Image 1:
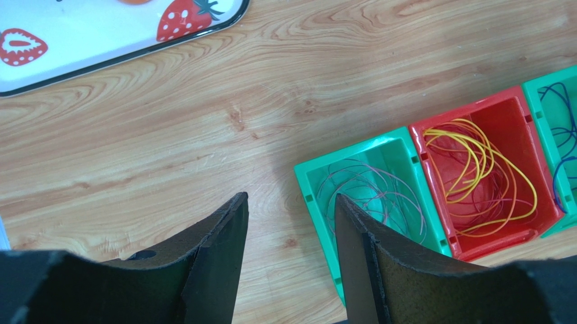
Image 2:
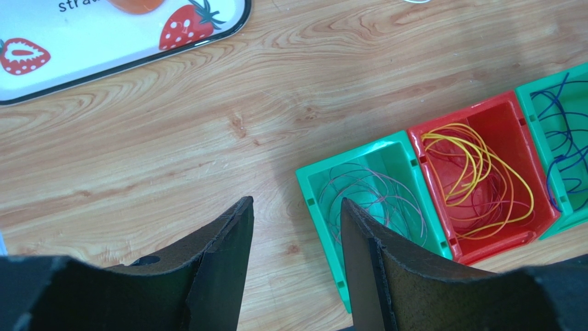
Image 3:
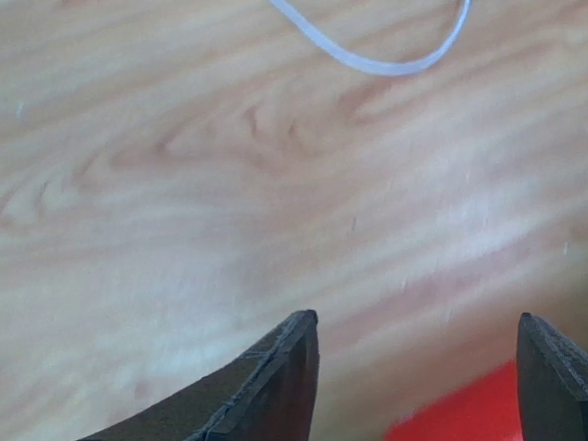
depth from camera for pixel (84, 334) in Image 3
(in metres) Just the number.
0.309
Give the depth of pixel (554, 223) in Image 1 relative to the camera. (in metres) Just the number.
0.303
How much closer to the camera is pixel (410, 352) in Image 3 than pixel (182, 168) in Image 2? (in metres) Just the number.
0.063
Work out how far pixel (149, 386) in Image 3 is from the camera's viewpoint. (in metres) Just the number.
0.313
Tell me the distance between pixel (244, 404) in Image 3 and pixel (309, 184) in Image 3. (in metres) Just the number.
0.214
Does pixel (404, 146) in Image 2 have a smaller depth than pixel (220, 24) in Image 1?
yes
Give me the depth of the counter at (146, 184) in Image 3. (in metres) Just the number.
0.301
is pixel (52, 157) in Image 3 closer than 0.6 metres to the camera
yes
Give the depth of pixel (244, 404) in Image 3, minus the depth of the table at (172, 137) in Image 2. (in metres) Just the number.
-0.283
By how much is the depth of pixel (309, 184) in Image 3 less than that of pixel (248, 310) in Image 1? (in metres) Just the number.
0.071
